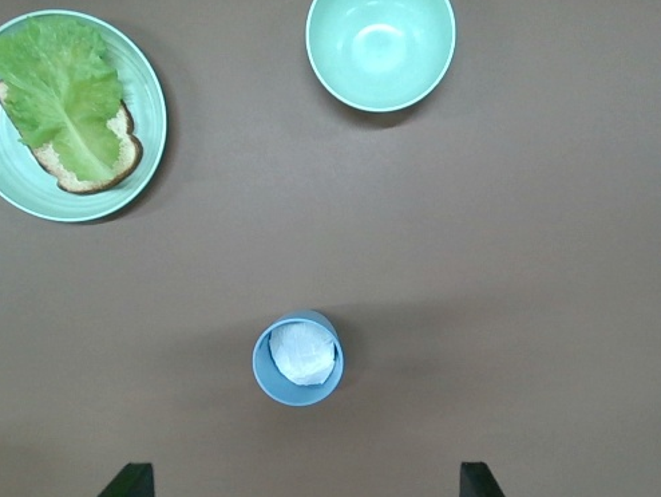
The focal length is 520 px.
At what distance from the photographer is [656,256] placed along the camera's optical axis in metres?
0.536

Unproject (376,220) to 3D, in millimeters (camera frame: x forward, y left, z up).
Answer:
(539, -48, 29)

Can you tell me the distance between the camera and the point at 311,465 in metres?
0.559

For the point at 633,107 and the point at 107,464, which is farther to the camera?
the point at 107,464

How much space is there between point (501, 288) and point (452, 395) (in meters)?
0.126

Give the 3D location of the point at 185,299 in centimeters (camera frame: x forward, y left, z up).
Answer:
(54.8, 15.3, -5.4)

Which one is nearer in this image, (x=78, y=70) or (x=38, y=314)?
(x=78, y=70)

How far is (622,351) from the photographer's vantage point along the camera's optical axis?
0.544 meters

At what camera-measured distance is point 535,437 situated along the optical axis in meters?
0.552

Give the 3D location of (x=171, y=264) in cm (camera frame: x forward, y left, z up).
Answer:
(54.6, 16.6, -1.7)

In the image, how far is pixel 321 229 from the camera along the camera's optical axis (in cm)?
54.1

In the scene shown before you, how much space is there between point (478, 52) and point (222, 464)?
510 mm

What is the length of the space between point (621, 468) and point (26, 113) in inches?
28.54

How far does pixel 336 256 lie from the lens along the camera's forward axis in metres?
0.542

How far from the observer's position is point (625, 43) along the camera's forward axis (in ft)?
1.714

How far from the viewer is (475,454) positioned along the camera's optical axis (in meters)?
0.555

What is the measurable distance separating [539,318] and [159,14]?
49.7 cm

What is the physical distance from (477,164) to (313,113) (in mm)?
174

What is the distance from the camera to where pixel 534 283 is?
21.28 inches

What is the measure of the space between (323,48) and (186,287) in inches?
10.87
